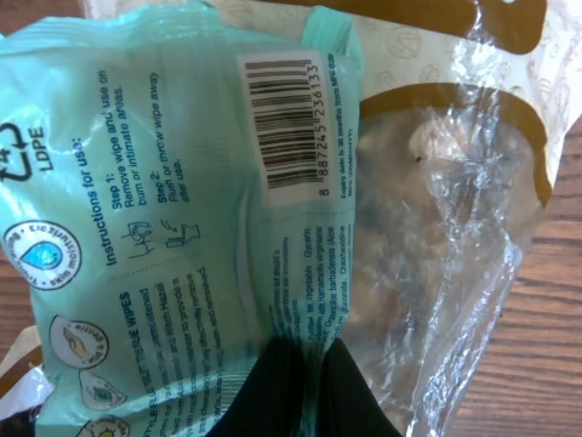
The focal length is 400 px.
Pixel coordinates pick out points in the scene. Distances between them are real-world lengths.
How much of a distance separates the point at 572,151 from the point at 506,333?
0.200 feet

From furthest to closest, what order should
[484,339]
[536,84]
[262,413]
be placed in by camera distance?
1. [484,339]
2. [536,84]
3. [262,413]

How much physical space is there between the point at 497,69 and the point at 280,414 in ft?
0.33

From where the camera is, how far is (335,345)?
85 millimetres

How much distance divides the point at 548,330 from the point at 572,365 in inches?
0.66

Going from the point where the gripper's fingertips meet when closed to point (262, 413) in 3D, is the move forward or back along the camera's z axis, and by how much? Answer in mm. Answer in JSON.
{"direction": "back", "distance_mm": 32}

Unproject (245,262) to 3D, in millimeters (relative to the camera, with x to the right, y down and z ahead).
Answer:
(-11, 11, 96)

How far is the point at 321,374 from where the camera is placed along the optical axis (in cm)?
7.7

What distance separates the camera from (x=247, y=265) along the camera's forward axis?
0.10m

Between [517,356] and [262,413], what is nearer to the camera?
[262,413]

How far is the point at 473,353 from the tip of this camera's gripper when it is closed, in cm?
6.7

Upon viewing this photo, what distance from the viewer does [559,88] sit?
10.5cm

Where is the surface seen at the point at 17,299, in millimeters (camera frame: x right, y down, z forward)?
(-96, 28, 140)

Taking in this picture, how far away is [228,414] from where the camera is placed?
0.205 ft

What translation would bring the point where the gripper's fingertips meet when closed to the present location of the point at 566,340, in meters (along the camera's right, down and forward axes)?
(0.091, 0.007, 0.033)

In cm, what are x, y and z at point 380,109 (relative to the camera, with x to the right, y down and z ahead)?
(2.5, -3.0, 10.9)

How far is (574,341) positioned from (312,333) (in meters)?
0.10

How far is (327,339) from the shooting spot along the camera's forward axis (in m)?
0.09

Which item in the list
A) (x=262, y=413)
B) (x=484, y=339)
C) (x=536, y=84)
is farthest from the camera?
(x=484, y=339)

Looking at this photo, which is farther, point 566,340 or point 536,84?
point 566,340

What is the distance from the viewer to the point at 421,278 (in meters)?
0.12

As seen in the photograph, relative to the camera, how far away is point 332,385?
0.07 meters

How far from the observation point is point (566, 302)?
0.12 metres

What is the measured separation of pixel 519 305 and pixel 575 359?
2.9 centimetres

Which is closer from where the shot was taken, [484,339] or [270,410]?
[270,410]

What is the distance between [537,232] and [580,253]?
0.02m
